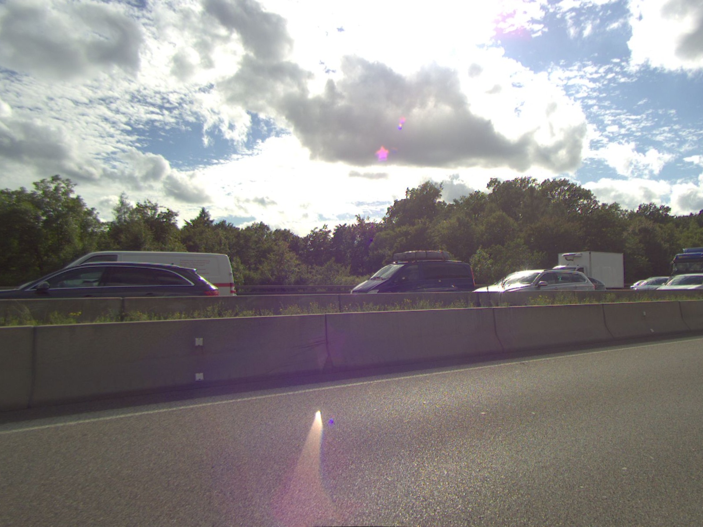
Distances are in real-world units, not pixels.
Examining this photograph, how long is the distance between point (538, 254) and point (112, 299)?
5097cm

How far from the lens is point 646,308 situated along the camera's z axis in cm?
1079

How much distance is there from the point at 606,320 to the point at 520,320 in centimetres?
288

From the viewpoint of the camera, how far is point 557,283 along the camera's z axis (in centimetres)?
1323

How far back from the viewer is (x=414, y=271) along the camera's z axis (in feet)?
52.6

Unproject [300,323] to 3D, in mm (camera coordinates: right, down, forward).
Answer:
(-730, 834, 6287)

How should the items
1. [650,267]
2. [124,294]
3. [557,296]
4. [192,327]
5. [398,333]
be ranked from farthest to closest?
1. [650,267]
2. [557,296]
3. [398,333]
4. [124,294]
5. [192,327]

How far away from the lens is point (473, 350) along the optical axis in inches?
299

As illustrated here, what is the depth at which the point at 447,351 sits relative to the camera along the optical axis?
7.36 metres

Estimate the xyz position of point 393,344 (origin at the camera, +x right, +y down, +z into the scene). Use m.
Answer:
(0.67, 1.24, 6.90)

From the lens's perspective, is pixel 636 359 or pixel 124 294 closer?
pixel 124 294

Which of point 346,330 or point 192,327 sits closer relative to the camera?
point 192,327

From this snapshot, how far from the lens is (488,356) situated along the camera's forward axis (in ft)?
23.9

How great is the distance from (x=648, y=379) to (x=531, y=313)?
9.83 feet

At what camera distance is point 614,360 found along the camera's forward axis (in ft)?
23.0

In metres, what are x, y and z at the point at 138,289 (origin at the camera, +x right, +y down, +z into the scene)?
(-3.79, 0.45, 7.79)

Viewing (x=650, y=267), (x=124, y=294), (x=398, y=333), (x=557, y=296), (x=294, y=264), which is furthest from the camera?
(x=650, y=267)

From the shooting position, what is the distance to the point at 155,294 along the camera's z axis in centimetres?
788

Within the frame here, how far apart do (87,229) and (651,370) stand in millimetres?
34014

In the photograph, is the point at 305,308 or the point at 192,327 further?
the point at 305,308

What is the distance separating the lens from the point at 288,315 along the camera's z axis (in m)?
6.23

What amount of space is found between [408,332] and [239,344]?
281cm

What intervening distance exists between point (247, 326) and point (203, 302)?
4.58ft
